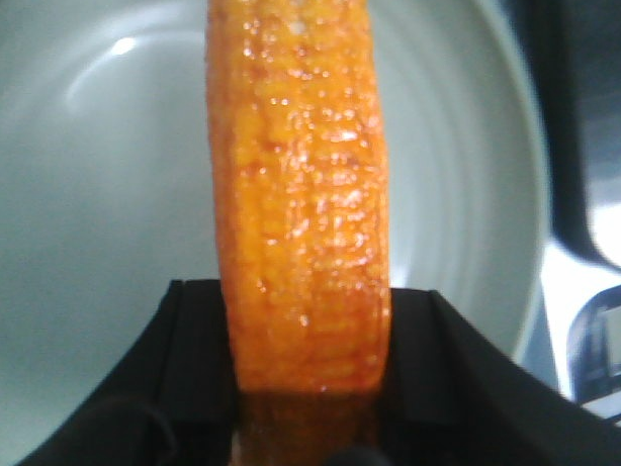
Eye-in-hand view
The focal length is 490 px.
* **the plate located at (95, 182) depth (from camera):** 6 inches
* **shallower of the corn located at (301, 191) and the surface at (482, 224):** The corn located at (301, 191)
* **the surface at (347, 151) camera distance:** 3 inches
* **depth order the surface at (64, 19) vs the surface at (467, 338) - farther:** The surface at (64, 19)
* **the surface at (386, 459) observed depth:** 3 inches
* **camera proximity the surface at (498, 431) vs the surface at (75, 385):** The surface at (498, 431)
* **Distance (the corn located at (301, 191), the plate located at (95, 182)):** 3 inches
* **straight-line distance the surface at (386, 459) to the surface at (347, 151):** 2 inches
